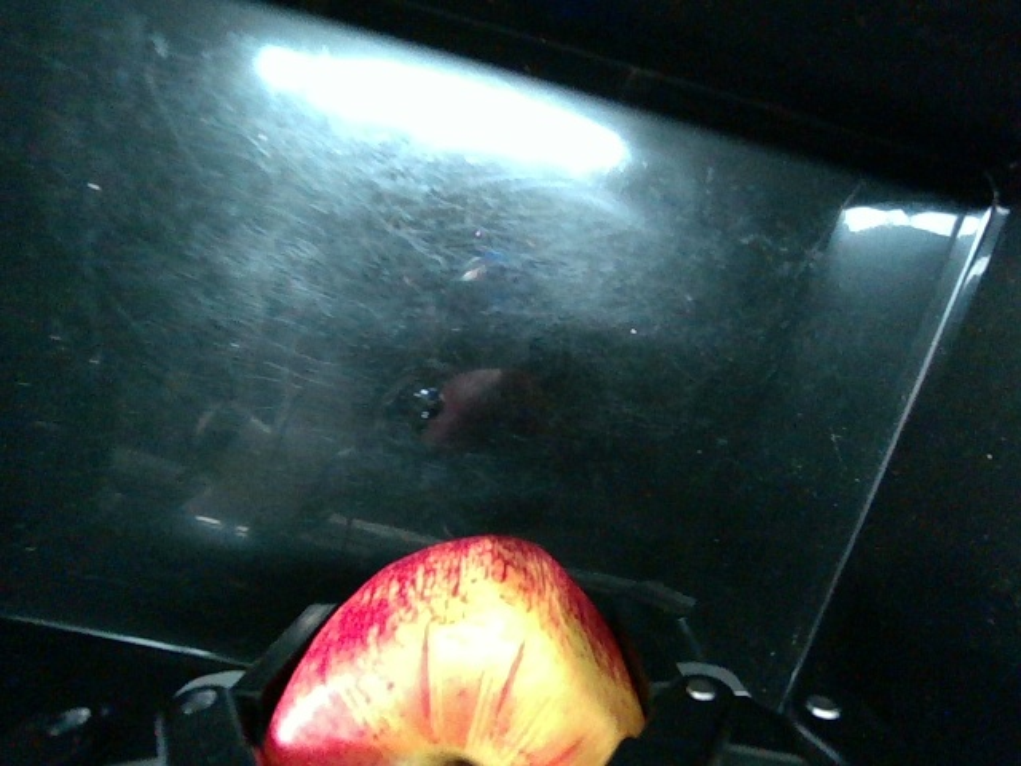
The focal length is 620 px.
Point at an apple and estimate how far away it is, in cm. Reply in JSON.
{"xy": [473, 655], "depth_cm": 10.6}
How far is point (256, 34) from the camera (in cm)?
16.7
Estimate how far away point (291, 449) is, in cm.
19.7
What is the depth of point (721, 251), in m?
0.184
